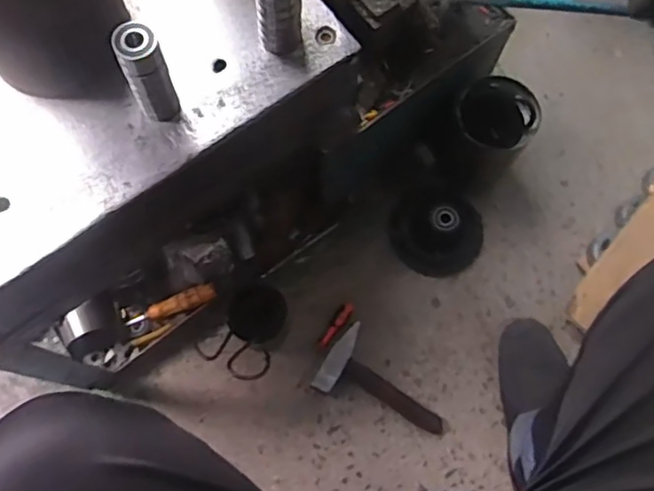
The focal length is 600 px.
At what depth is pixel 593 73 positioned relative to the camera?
1.055m

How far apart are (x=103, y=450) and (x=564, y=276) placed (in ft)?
2.600

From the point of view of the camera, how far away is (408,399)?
903 millimetres

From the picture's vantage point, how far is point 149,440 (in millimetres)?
466

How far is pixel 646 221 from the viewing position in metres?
0.955

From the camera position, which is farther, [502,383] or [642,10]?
[502,383]

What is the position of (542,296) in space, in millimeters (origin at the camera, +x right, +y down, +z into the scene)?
(350, 82, 977)

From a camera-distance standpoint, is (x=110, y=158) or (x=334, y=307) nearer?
(x=110, y=158)

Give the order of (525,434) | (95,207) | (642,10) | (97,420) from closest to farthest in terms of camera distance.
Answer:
1. (642,10)
2. (97,420)
3. (95,207)
4. (525,434)

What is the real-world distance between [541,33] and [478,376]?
0.641m

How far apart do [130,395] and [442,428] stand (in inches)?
18.43

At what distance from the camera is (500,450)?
88.4 centimetres

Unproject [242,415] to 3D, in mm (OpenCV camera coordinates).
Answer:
(-126, 253, 892)

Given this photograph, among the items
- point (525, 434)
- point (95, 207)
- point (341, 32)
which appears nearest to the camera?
point (95, 207)

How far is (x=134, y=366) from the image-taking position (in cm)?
90.2

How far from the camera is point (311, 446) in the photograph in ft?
2.876

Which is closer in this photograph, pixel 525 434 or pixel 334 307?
pixel 525 434

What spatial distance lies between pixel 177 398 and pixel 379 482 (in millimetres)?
325

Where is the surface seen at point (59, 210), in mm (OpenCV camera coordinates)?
(-229, -30, 506)

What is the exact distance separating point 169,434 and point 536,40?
96.7 cm

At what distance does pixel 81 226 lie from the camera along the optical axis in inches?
19.92

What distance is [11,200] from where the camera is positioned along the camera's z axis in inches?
19.99

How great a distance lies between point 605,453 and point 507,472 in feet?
1.373
